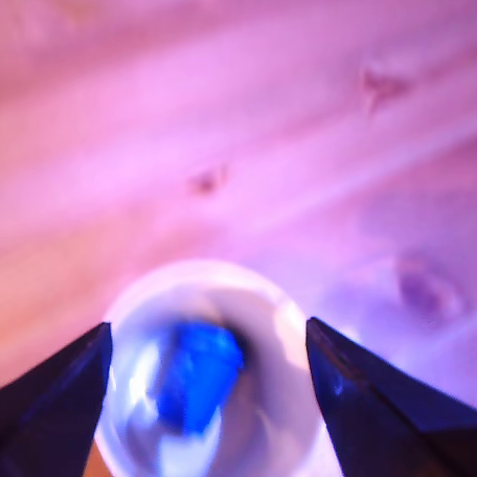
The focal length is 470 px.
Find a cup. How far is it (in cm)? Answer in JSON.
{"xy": [206, 274], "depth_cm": 17.7}
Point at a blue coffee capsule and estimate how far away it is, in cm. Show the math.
Position in the image: (200, 377)
Edges: (186, 434), (214, 325)
Size in the image = √((214 - 186)² + (434 - 325)²) = 113 px
Real size ≈ 4.7 cm
Distance from the camera = focal length · real size / size in the image = 470 · 4.7 / 113 = 19.5 cm
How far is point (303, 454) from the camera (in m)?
0.158
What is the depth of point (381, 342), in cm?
25.4
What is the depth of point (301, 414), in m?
0.172
